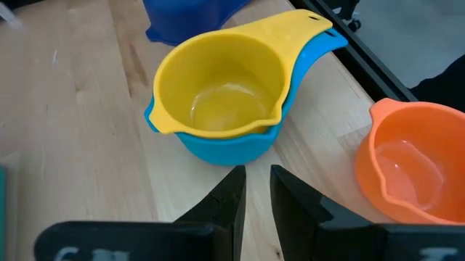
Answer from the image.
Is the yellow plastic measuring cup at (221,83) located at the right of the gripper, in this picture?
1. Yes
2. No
2. No
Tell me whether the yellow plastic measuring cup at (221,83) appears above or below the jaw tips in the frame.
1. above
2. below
1. above
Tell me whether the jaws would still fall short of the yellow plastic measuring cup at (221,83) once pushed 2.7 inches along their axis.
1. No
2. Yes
2. Yes
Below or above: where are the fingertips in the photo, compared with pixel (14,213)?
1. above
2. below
1. above
